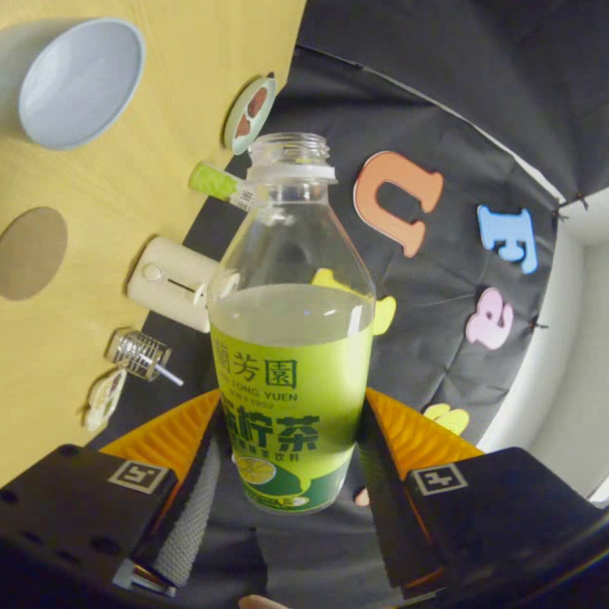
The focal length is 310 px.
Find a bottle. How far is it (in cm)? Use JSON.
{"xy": [290, 324], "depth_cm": 8.9}
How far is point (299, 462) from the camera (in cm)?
9.6
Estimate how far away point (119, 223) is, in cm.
45.2
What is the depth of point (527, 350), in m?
1.02
